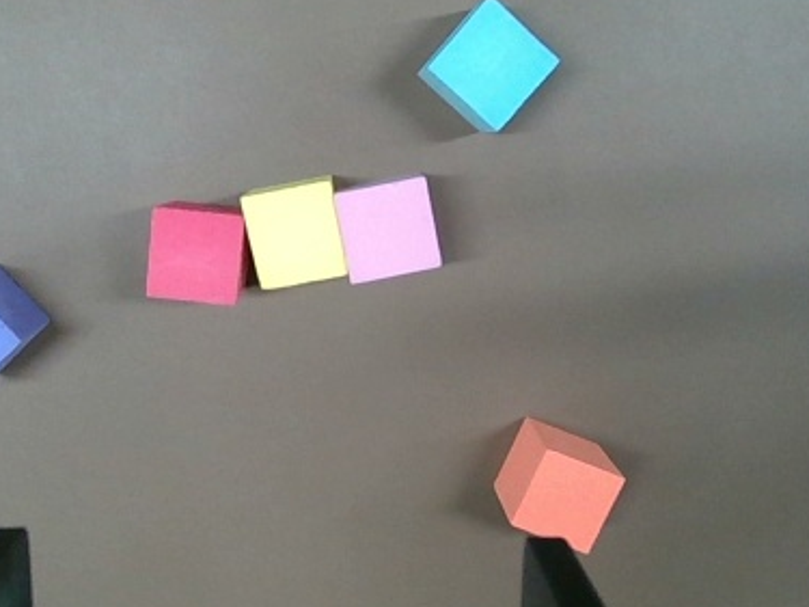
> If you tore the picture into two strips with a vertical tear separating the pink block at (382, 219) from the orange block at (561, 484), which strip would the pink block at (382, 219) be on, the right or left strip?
Left
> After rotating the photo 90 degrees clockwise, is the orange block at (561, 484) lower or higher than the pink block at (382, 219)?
Lower
